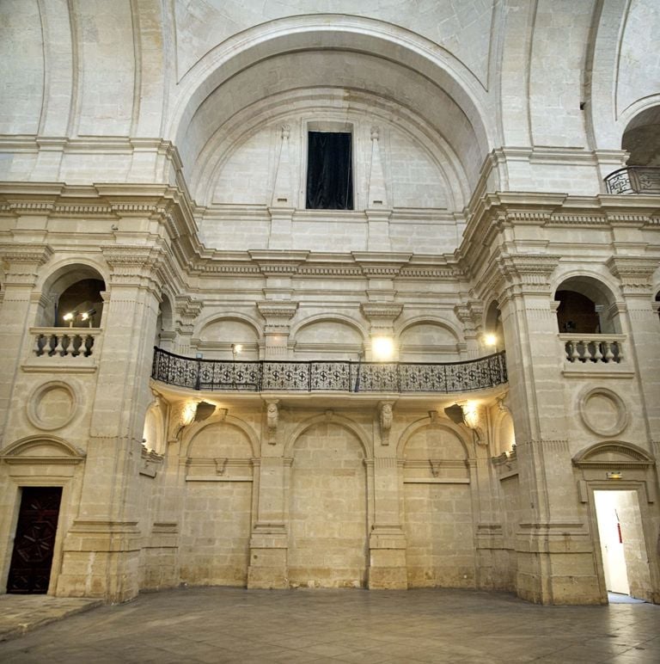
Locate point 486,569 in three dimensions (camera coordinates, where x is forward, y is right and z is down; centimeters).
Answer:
(1394, 390, 591)

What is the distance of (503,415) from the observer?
14.7 meters

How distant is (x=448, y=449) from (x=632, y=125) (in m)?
10.5

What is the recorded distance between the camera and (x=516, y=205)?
44.1ft

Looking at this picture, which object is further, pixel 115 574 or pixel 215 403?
pixel 215 403

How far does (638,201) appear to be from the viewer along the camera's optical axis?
43.8ft

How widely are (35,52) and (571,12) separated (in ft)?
47.2

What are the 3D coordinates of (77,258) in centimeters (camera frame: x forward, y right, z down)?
(1326, -597, -174)

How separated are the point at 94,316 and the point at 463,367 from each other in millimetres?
9737

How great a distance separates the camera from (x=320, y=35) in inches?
644

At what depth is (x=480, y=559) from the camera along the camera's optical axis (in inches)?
554

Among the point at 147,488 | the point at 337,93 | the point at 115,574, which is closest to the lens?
the point at 115,574

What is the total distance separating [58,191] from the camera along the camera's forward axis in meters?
13.3

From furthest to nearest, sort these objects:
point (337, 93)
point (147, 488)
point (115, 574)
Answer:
point (337, 93) > point (147, 488) > point (115, 574)

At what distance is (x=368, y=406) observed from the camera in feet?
48.8

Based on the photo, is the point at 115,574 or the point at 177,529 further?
the point at 177,529

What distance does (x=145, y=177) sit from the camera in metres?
14.0

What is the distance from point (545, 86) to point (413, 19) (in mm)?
4208

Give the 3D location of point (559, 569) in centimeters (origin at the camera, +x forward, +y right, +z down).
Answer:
(1102, 452, 467)

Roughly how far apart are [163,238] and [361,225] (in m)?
6.44

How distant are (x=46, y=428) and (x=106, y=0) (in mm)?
10891

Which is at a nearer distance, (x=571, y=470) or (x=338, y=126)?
(x=571, y=470)

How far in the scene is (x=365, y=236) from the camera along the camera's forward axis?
17.3 metres
